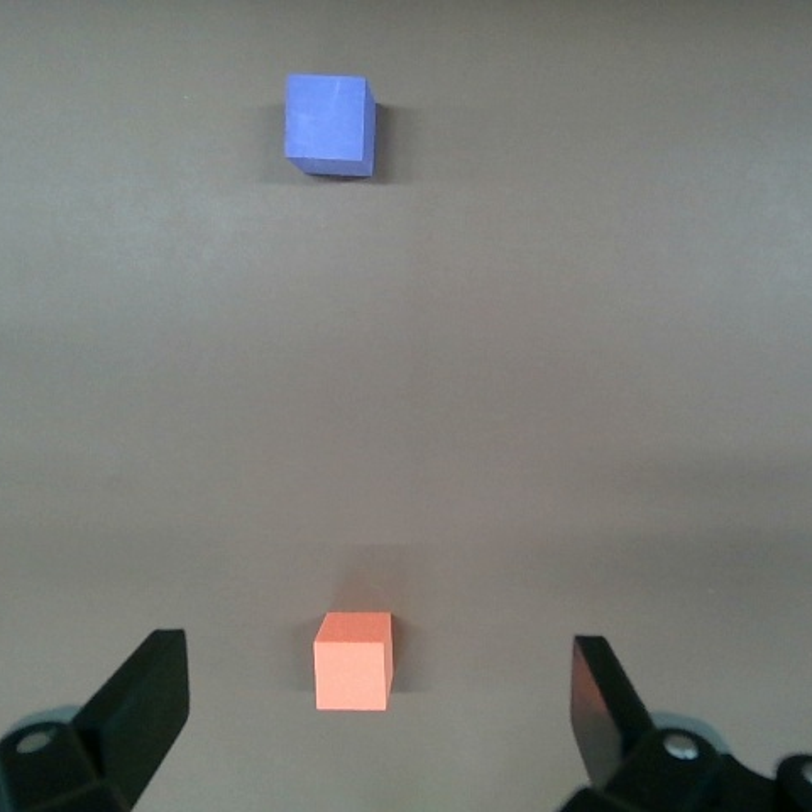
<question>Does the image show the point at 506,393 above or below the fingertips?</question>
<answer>Above.</answer>
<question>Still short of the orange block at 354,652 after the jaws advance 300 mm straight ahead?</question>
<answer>Yes.</answer>
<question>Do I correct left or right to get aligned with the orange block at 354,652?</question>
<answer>left</answer>
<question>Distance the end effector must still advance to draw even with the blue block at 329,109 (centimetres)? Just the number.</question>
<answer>35</answer>
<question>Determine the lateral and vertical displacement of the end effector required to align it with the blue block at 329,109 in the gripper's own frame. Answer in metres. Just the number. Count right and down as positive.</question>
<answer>-0.06, -0.24</answer>
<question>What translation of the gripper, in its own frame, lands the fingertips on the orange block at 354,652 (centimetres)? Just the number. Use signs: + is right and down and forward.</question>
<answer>-5, 19, 37</answer>
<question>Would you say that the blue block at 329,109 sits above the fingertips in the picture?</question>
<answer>Yes.</answer>
